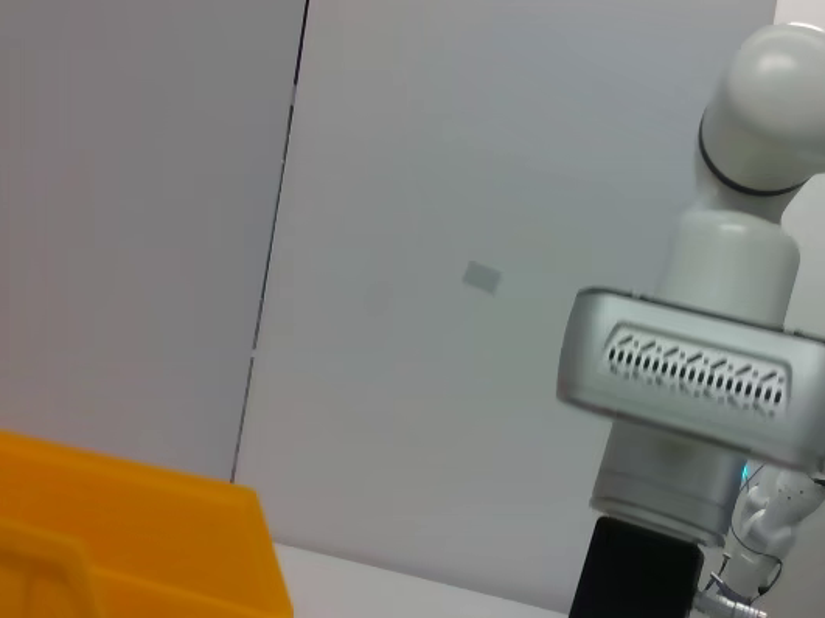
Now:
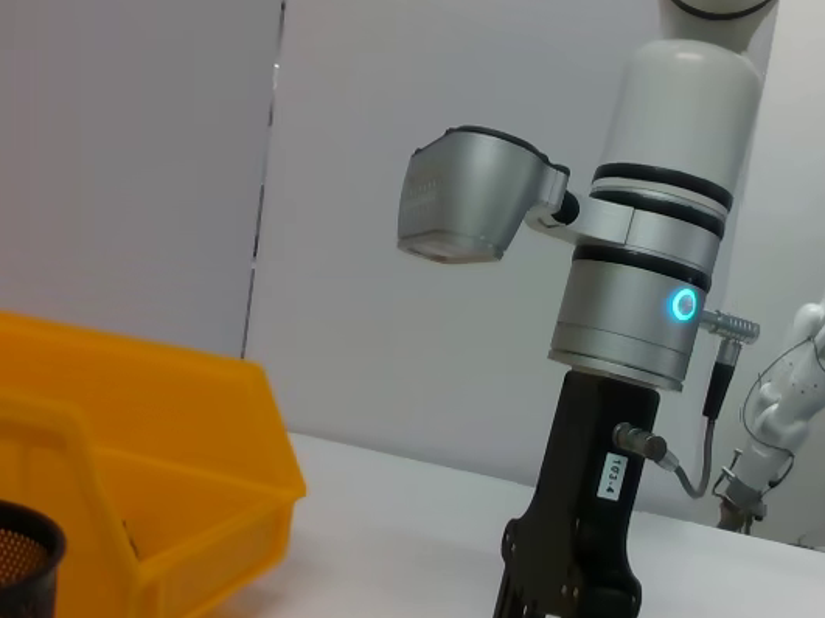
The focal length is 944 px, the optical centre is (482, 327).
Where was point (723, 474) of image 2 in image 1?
[711, 580]
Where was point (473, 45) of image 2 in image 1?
[466, 173]
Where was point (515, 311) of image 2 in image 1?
[503, 425]
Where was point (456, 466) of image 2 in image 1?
[442, 580]
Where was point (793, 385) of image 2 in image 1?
[779, 491]
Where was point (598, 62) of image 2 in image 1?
[585, 192]
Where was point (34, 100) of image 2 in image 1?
[45, 215]
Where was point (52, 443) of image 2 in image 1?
[55, 576]
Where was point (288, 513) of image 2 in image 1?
out of view
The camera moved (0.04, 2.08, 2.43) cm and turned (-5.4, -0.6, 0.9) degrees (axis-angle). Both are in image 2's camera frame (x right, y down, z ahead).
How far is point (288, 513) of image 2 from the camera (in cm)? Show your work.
Match in image 1: out of view, so can't triangulate
Depth ≈ 47.3 cm
